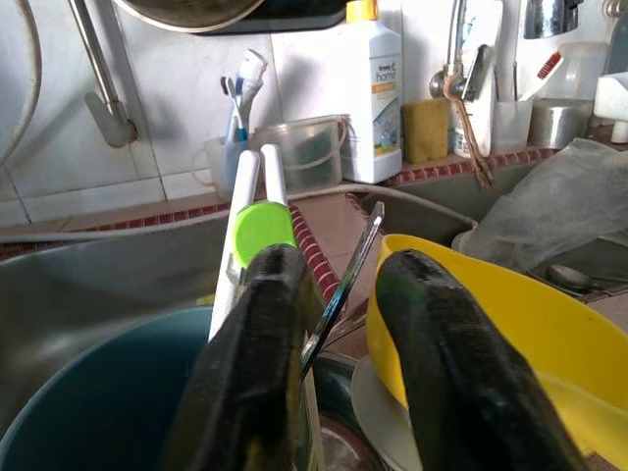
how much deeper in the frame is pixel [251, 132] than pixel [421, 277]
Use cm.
48.7

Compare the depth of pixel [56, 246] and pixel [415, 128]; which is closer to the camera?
pixel [56, 246]

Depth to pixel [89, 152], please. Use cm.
53.2

